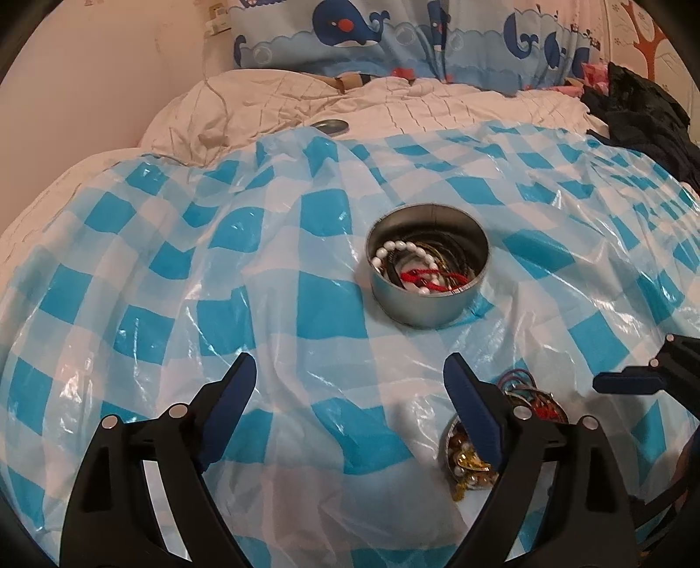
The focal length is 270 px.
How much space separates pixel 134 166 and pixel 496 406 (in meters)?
0.47

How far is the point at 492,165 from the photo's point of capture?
318 millimetres

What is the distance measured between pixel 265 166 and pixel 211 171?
126mm

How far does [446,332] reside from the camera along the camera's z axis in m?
0.20

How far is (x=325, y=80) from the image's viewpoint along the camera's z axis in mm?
750

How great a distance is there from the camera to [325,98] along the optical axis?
69.7 cm

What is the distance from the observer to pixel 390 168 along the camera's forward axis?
368mm

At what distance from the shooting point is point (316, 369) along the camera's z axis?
17.8 cm

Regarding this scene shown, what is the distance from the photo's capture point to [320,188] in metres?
0.29

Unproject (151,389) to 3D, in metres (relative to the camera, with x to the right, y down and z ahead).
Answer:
(-0.172, 0.092, 0.176)

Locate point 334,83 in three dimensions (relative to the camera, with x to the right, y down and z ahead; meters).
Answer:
(-0.047, -0.701, 0.749)

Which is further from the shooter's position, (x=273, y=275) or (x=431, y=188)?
(x=431, y=188)

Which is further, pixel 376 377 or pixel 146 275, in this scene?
pixel 146 275

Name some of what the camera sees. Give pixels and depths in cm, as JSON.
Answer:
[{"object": "tin", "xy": [428, 271], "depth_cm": 22.7}]

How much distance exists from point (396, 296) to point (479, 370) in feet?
0.27

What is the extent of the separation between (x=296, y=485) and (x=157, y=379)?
155mm

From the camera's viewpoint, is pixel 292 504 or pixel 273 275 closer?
pixel 292 504

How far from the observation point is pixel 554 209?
9.47 inches
